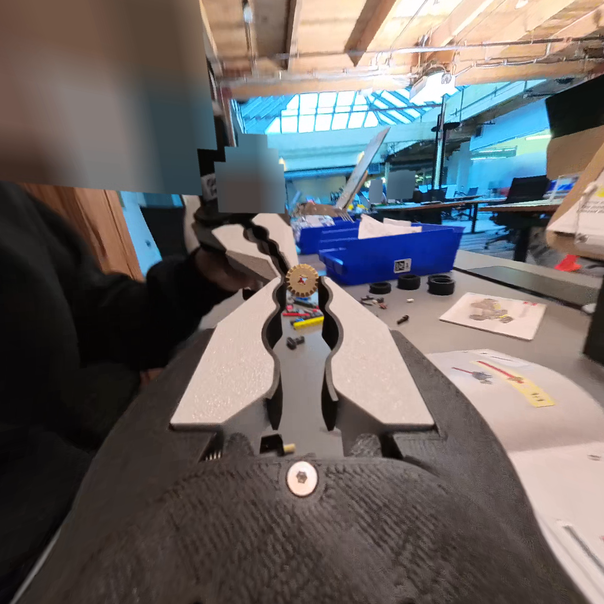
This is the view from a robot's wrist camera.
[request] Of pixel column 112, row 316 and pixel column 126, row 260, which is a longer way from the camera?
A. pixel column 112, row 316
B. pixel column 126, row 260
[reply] B
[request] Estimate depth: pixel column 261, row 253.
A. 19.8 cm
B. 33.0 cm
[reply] A
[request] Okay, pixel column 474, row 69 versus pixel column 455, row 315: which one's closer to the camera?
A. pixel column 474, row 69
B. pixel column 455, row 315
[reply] B
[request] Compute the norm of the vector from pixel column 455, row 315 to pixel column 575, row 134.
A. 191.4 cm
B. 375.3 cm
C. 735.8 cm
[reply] A
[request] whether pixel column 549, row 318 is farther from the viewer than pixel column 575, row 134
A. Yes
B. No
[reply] B
